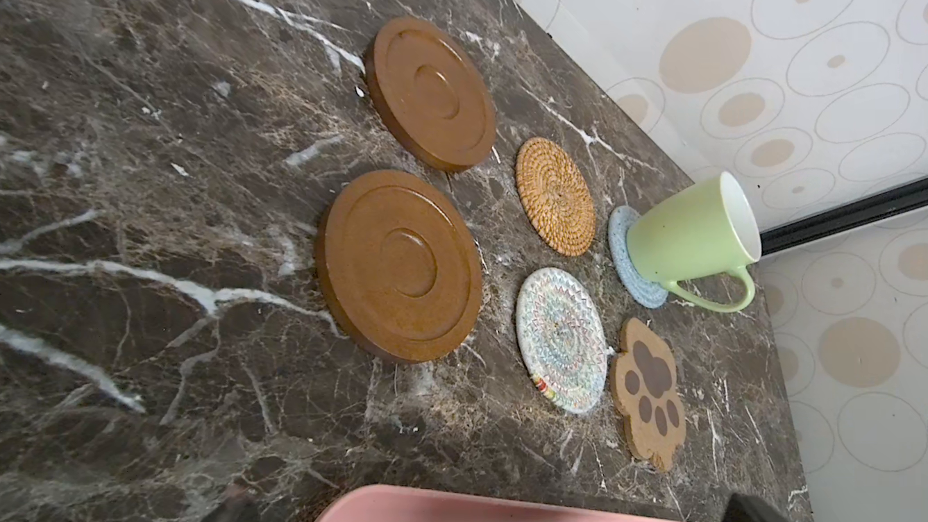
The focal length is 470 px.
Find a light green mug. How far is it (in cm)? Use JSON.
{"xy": [695, 237], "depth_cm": 42.0}
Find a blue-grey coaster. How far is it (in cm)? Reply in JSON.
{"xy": [649, 295], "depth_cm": 48.0}
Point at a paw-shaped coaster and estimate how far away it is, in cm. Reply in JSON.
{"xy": [645, 393], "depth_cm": 42.2}
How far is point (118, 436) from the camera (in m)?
0.172
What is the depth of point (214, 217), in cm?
21.6
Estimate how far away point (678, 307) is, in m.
0.539
